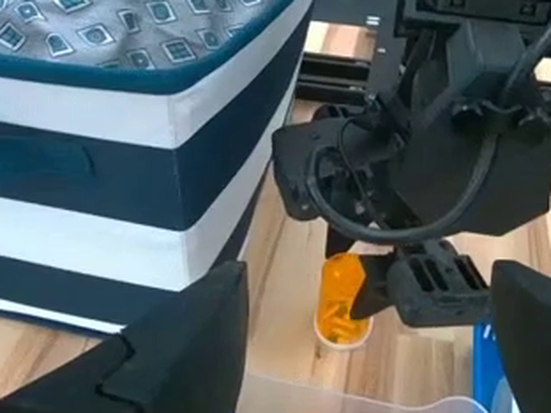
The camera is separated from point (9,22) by 15 inches.
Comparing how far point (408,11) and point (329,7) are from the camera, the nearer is point (408,11).
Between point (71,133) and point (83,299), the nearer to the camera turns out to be point (71,133).
